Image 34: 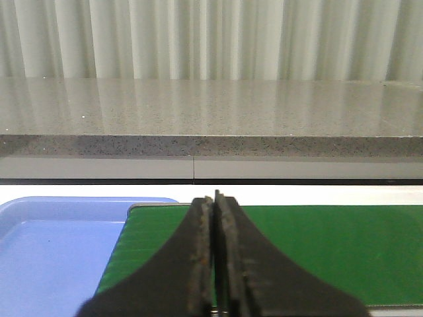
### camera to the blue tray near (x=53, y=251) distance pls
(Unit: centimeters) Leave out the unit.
41.4

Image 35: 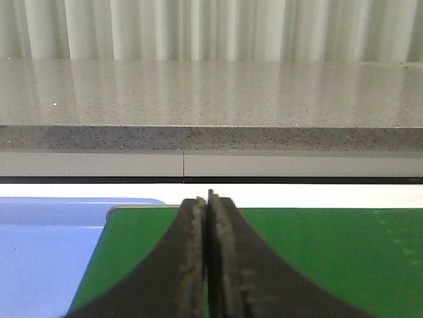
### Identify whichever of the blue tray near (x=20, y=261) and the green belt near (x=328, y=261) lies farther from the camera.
blue tray

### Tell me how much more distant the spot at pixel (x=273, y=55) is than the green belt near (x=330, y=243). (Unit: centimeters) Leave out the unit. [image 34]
69.4

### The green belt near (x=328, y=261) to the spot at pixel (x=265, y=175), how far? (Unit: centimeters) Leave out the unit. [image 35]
28.4

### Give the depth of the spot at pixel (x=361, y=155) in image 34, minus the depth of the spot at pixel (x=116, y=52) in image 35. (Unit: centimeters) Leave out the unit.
-46.7

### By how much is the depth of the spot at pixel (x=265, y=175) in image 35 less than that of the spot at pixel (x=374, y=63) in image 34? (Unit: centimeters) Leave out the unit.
42.4

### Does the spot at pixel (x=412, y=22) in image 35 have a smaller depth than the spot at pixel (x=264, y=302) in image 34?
nope

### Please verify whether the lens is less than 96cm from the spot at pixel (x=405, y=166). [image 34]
yep

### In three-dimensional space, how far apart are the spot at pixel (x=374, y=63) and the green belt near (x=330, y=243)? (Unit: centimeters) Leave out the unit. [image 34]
87.5

